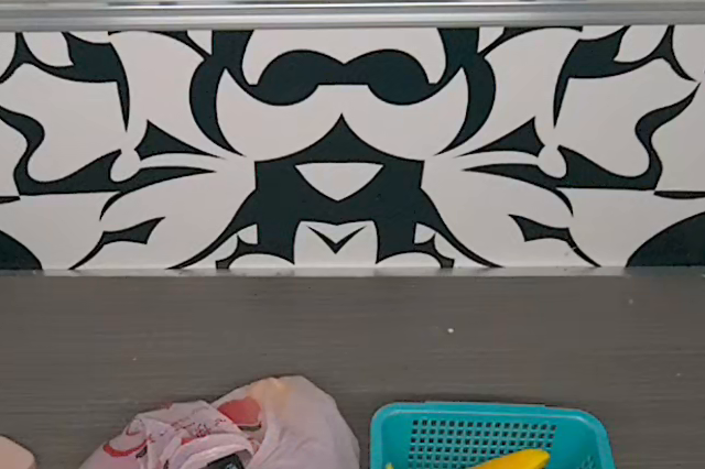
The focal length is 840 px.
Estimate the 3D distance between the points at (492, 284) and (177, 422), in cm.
56.8
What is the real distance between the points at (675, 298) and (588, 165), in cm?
24.7
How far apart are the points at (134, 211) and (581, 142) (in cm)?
62.8
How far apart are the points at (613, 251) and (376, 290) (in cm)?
36.5
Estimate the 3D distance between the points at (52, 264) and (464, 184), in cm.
63.0
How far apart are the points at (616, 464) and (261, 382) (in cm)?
41.9
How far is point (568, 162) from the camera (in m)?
1.16
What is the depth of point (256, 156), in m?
1.13
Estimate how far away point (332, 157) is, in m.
1.11
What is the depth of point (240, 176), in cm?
115.5
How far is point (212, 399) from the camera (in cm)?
99.8
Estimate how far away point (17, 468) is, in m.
1.00
